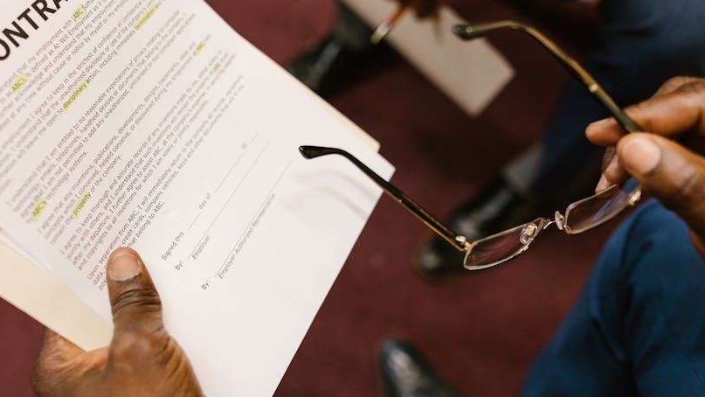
Operator: From the camera's point of view, is the spot at pixel (252, 212) more than 640 millimetres away?
Robot: no
Operator: Depth reading at the spot at pixel (0, 253)? No need to be exact.
Robot: 337 millimetres
Operator: How much distance lies between the spot at pixel (0, 253) and the eyeglasses seen at (527, 231), point to point? No need to be exact.
Robot: 312 millimetres
Operator: From the camera, how far is the eyeglasses seen at (527, 231)? No need to be exact.
Robot: 404 millimetres
Operator: Give the depth of the eyeglass temple arm seen at (560, 57) relative to the camera. No need to be exact.
Robot: 391 millimetres
Operator: Tell me the distance from the viewpoint to the spot at pixel (326, 219). No need to be exact.
Robot: 426 millimetres
